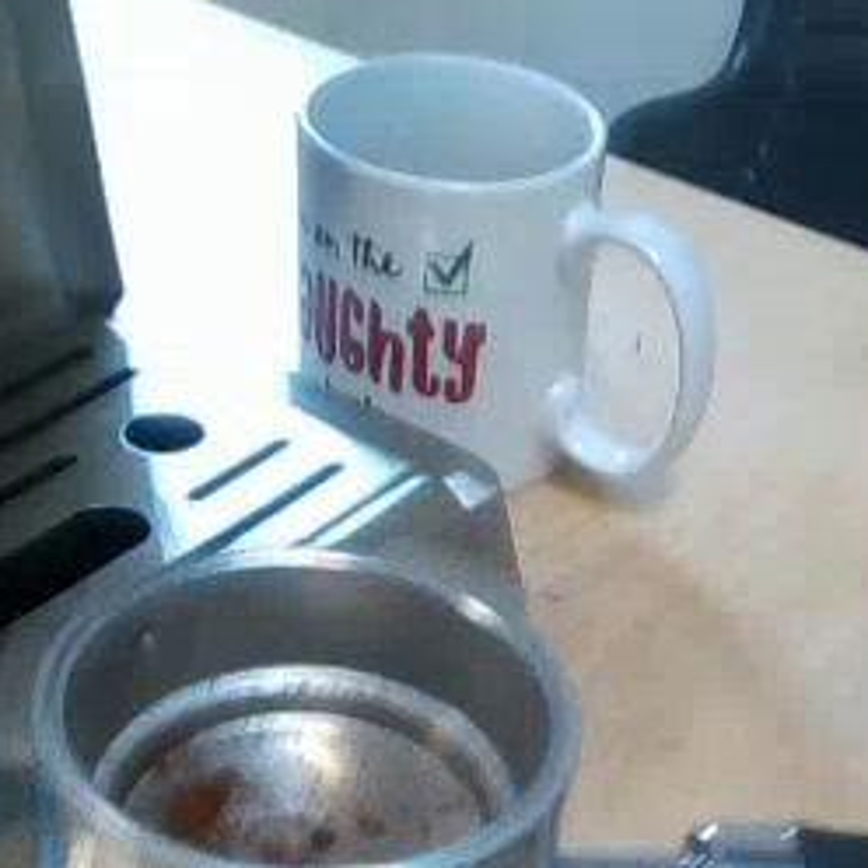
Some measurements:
(1) Planning a pinch grasp: is the white mug at <397, 337> narrower than the 6 inches finger gap?
Solution: yes
